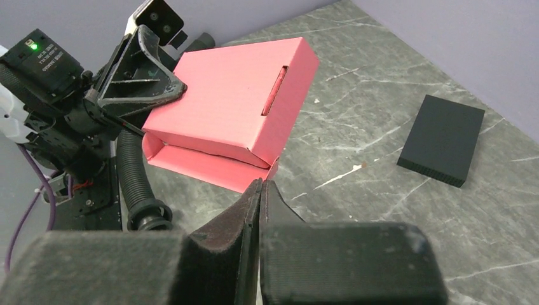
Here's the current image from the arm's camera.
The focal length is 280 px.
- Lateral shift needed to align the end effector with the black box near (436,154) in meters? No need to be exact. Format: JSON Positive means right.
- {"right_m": 0.27}
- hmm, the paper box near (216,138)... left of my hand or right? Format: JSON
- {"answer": "left"}
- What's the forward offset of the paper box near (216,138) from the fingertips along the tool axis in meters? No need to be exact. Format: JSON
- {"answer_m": 0.03}
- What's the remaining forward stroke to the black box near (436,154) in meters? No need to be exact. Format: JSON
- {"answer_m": 0.20}
